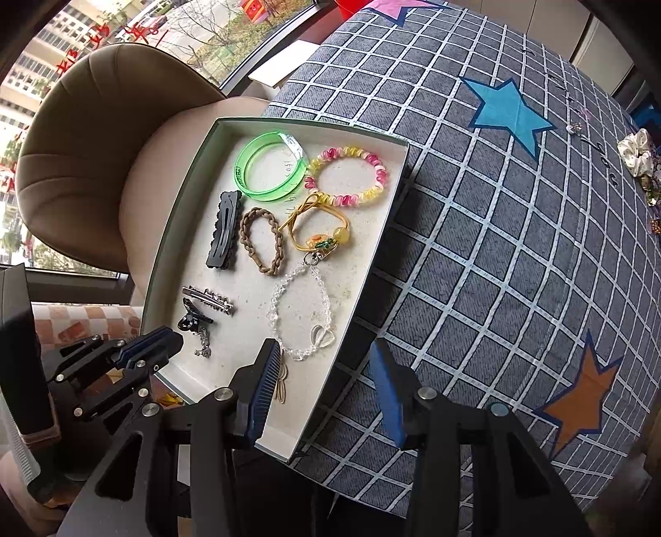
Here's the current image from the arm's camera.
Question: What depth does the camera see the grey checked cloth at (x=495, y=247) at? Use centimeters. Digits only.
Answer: 18

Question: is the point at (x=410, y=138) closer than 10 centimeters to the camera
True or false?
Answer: False.

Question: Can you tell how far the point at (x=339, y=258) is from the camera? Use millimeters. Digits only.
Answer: 214

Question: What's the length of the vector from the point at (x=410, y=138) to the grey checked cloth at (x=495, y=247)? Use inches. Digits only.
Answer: 5

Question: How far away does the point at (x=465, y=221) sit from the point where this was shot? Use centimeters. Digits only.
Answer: 19

